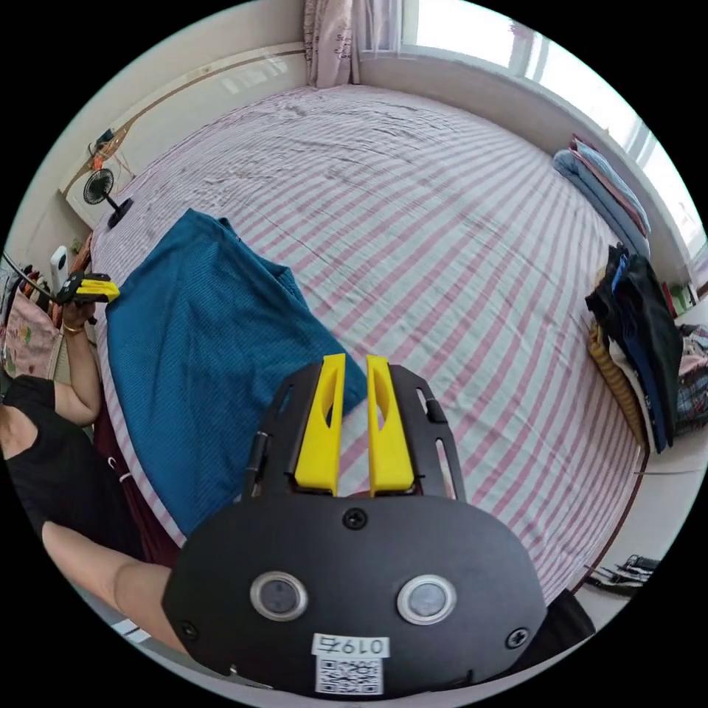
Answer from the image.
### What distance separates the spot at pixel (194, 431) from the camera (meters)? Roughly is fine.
~0.23 m

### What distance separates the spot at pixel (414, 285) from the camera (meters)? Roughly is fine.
~0.27 m

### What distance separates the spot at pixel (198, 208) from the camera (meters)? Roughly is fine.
~0.37 m

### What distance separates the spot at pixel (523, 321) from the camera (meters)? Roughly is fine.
~0.25 m

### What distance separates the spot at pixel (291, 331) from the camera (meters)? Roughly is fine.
~0.25 m

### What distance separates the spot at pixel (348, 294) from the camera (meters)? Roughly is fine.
~0.28 m

